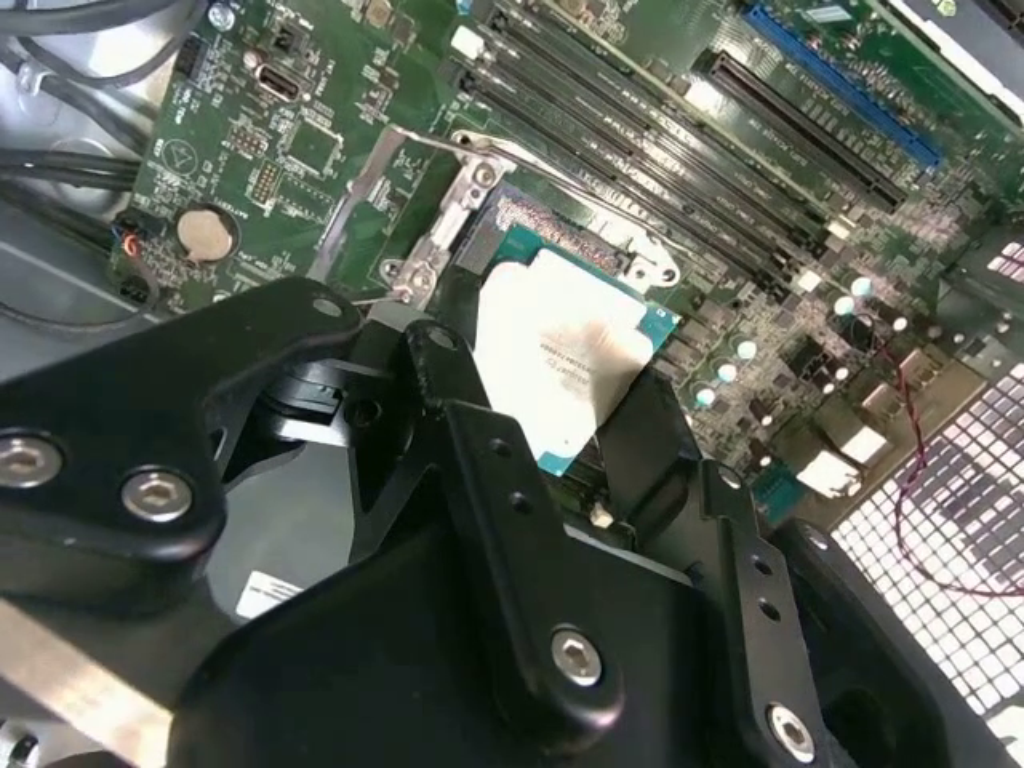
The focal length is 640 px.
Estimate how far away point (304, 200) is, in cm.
23.8
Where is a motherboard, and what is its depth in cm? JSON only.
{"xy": [780, 168], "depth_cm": 23.2}
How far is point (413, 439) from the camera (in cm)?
9.6
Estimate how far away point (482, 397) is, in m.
0.101
